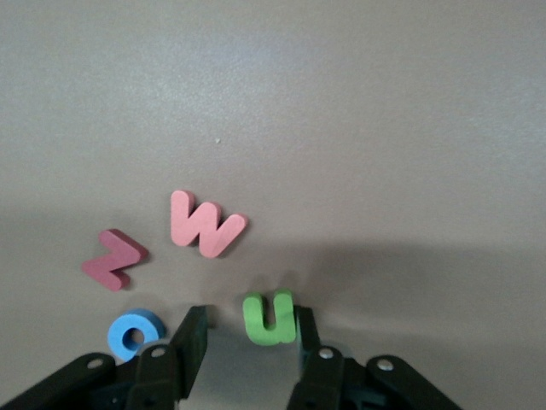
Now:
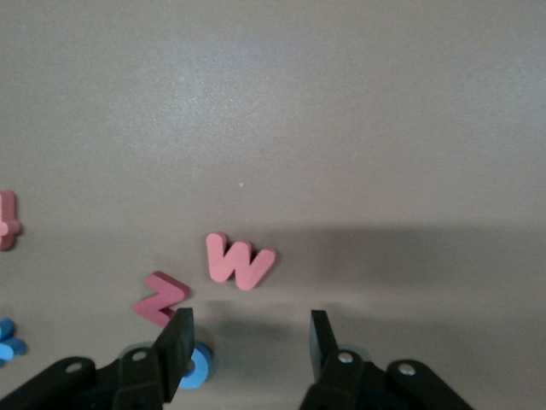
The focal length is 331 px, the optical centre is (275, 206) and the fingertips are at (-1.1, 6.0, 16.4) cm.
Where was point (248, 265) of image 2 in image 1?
[215, 230]
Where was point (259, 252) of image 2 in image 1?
[229, 217]
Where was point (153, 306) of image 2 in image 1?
[105, 266]
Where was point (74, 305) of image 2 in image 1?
[17, 259]
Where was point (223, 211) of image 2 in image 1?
[193, 166]
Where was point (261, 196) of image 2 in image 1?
[237, 154]
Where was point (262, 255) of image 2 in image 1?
[231, 221]
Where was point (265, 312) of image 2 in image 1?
[229, 284]
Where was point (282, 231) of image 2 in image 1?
[257, 196]
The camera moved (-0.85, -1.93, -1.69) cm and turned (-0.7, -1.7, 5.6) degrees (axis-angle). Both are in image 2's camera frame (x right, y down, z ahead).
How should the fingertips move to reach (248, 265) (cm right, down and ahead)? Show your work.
Match in image 1: (215, 230)
Lens distortion: small
Corrected for the turn = (215, 230) rotated by (0.7, 1.7, -5.6) degrees = (228, 231)
Disparity in y = 231 - 265 = -34 px
Pixels from centre = 231 - 206 = 25 px
Depth = (focal length * move down - pixels from centre * move ahead) / disparity = (331 * (-1.93) - 25 * (-1.69)) / (-34) = (-638.83 - (-42.25)) / (-34) = -596.58 / (-34) = 17.5 cm
Right of the camera = (x - centre x) * depth / focal length = (248 - 275) * 17.5 / 331 = -1.4 cm
Down from the camera = (y - centre y) * depth / focal length = (265 - 206) * 17.5 / 331 = 3.1 cm
From the fingertips = (right, down, depth) - fingertips = (-1.4, 3.1, 17.5) - (-1.1, 6.0, 16.4) = (-0.3, -2.9, 1.1) cm
Would the fingertips close on that exact spot? no
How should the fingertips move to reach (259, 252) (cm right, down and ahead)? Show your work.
Match in image 1: (229, 217)
Lens distortion: small
Corrected for the turn = (229, 217) rotated by (0.7, 1.7, -5.6) degrees = (240, 217)
Disparity in y = 217 - 252 = -35 px
Pixels from centre = 217 - 206 = 11 px
Depth = (focal length * move down - pixels from centre * move ahead) / disparity = (331 * (-1.93) - 11 * (-1.69)) / (-35) = (-638.83 - (-18.59)) / (-35) = -620.24 / (-35) = 17.7 cm
Right of the camera = (x - centre x) * depth / focal length = (259 - 275) * 17.7 / 331 = -0.9 cm
Down from the camera = (y - centre y) * depth / focal length = (252 - 206) * 17.7 / 331 = 2.5 cm
From the fingertips = (right, down, depth) - fingertips = (-0.9, 2.5, 17.7) - (-1.1, 6.0, 16.4) = (0.2, -3.5, 1.3) cm
Would the fingertips close on that exact spot? no
